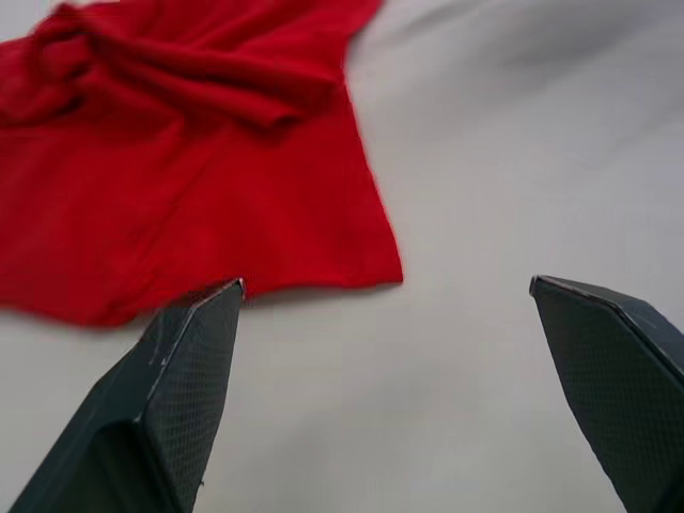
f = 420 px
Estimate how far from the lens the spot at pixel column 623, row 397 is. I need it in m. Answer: 0.07 m.
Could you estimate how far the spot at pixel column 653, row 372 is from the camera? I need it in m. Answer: 0.06 m.
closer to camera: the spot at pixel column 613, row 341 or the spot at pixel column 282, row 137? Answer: The spot at pixel column 613, row 341.
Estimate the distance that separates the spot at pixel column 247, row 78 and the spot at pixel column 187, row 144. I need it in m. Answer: 0.05 m.
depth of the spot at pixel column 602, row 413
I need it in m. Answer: 0.07 m.
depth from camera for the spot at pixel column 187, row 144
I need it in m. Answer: 0.25 m.
